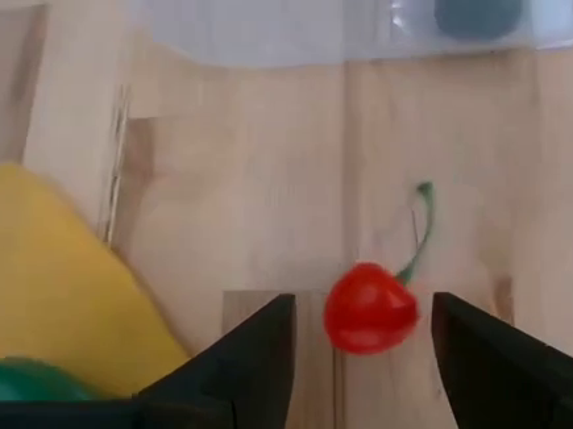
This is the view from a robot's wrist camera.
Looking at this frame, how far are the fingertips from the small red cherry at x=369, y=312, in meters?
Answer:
0.006 m
